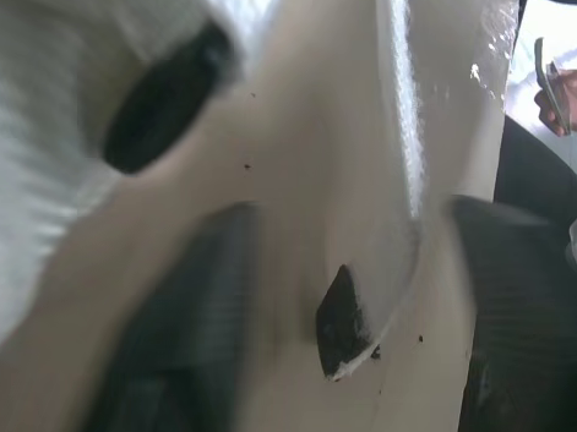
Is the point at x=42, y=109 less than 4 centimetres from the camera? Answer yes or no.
no
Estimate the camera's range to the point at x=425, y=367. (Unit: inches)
I'd estimate 5 inches.
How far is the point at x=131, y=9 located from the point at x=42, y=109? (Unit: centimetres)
That's roughly 2 centimetres.
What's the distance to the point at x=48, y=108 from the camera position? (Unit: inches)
It's 3 inches away.
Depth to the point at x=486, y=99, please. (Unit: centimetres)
Close to 22 centimetres.
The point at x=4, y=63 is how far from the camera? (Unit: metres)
Depth: 0.07 metres.
